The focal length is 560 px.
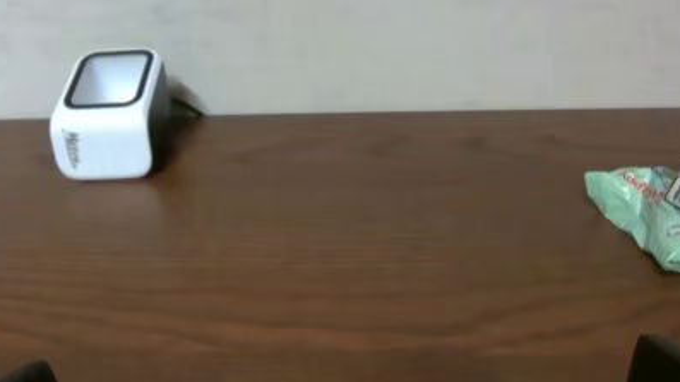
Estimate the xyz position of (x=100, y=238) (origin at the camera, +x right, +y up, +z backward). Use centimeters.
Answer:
(-18.6, -3.7, -42.7)

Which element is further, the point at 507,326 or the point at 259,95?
the point at 259,95

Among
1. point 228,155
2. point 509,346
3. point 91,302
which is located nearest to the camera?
point 509,346

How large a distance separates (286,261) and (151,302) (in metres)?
0.10

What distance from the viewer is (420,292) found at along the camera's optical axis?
1.191 ft

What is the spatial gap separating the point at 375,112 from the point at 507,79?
0.468ft

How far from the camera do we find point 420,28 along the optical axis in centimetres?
56.1

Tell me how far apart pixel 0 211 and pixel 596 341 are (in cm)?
46.6

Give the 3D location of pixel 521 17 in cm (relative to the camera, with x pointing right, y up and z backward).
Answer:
(17.9, 17.1, -55.3)

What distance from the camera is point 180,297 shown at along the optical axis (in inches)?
14.46

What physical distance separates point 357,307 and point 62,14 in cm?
44.7

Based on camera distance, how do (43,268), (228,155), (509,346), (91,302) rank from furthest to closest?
(228,155) > (43,268) > (91,302) > (509,346)

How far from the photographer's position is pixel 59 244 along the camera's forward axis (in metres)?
0.42

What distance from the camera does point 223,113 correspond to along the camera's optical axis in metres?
0.62

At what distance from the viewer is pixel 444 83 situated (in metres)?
0.59

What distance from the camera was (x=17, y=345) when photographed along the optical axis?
1.094 feet

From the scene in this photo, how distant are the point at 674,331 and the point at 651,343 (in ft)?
0.94

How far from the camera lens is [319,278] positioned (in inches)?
14.90

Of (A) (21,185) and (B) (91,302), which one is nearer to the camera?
(B) (91,302)

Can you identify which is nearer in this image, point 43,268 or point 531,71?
point 43,268

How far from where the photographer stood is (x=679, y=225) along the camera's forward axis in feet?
1.21

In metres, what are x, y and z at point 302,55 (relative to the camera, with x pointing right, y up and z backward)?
(-0.039, 0.141, -0.582)

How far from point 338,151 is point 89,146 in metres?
0.22
